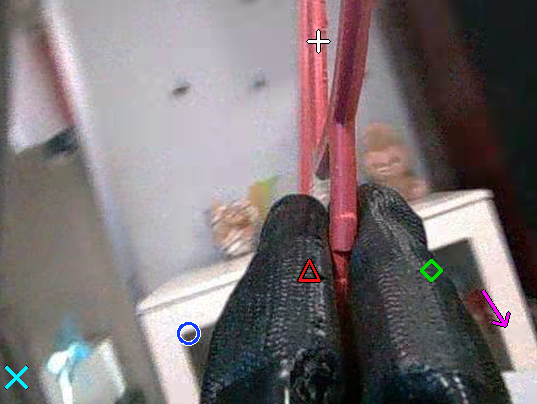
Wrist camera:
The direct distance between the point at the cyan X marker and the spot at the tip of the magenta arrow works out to 1.067 m.
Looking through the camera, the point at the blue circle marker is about 0.992 m away.
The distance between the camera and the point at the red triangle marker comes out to 0.069 m.
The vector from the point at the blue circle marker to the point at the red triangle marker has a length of 0.969 m.
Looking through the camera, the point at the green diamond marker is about 0.069 m away.
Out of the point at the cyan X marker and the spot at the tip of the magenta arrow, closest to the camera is the spot at the tip of the magenta arrow.
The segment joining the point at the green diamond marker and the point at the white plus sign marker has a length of 0.074 m.
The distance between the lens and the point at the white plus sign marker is 0.122 m.
